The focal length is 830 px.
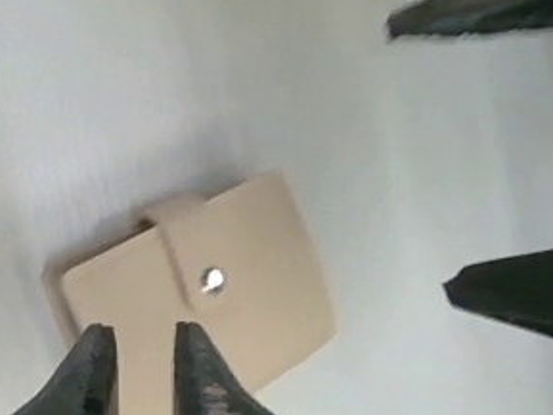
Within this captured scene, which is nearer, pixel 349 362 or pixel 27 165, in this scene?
pixel 27 165

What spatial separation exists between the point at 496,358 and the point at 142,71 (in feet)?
0.815

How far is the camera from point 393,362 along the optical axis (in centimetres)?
39.2

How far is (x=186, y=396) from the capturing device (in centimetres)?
10.5

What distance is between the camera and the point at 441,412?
0.412 metres

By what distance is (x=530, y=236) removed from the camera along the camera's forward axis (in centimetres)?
47.9

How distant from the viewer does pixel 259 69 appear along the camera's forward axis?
0.352 m

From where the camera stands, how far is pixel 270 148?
351 mm

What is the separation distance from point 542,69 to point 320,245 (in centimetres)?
21.1

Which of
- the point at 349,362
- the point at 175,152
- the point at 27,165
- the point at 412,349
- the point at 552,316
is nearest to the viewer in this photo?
the point at 552,316

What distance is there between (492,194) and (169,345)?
0.776ft

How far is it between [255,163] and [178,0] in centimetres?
7.2

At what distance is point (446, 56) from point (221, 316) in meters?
0.214

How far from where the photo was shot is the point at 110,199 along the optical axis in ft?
0.971

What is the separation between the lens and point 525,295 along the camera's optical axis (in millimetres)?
224

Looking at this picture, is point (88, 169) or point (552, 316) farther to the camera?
point (88, 169)

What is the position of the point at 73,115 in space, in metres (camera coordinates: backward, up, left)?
(-0.289, 0.033, 0.073)

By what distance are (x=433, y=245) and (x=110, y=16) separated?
20.0cm

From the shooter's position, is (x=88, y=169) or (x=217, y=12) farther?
(x=217, y=12)

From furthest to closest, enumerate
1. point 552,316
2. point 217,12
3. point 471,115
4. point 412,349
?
1. point 471,115
2. point 412,349
3. point 217,12
4. point 552,316

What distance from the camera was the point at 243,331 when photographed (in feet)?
0.993

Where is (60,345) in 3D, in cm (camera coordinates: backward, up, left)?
(-27.7, -4.8, 7.5)

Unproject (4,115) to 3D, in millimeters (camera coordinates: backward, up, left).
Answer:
(-271, 31, 92)
